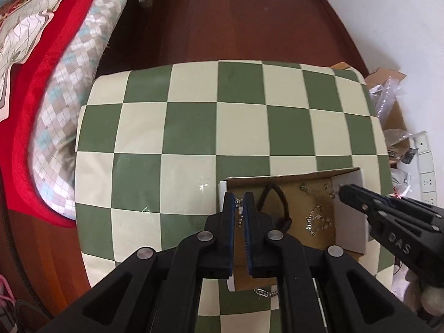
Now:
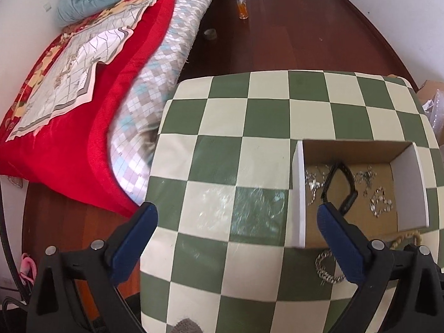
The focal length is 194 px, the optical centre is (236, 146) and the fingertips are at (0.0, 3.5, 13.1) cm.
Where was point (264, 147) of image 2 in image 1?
[187, 166]
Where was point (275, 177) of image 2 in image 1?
[200, 201]
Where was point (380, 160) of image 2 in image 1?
[320, 176]
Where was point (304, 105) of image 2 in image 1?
[235, 109]
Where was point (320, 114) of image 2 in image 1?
[253, 121]
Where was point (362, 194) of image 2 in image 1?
[297, 213]
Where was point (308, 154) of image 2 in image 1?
[235, 183]
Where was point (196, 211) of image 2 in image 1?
[127, 240]
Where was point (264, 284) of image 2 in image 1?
[206, 303]
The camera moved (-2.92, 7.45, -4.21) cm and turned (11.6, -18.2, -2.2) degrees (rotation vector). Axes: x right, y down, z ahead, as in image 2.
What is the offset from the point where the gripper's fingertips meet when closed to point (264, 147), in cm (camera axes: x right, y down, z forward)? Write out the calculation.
In image 1: (187, 166)
Lens distortion: small
With the camera's turn undone = (187, 166) rotated by (-11.6, 18.2, 2.2) degrees = (248, 205)
Parallax in y = 205 - 147 = 58 px
Pixels from centre = 205 - 146 = 59 px
Depth = (focal length * move down - pixels from centre * move ahead) / parallax = (194 * 7.45 - 59 * (-4.21)) / 58 = (1445.3 - (-248.39)) / 58 = 1693.69 / 58 = 29.2 cm
Right of the camera ≈ 4.4 cm
Down from the camera ≈ 0.1 cm
From the fingertips = (right, down, depth) - fingertips = (4.4, 0.1, 29.2) - (0.0, 3.5, 13.1) = (4.4, -3.4, 16.1) cm
Would closing now pinch that exact spot? no
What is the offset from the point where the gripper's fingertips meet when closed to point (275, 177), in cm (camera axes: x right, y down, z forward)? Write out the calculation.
In image 1: (200, 201)
Lens distortion: small
With the camera's turn undone = (200, 201) rotated by (-11.6, 18.2, 2.2) degrees = (259, 246)
Parallax in y = 246 - 177 = 69 px
Pixels from centre = 246 - 146 = 100 px
Depth = (focal length * move down - pixels from centre * move ahead) / parallax = (194 * 7.45 - 100 * (-4.21)) / 69 = (1445.3 - (-421)) / 69 = 1866.3 / 69 = 27.0 cm
Right of the camera ≈ 5.6 cm
Down from the camera ≈ 4.4 cm
From the fingertips = (right, down, depth) - fingertips = (5.6, 4.4, 27.0) - (0.0, 3.5, 13.1) = (5.6, 0.9, 13.9) cm
Would closing now pinch that exact spot? no
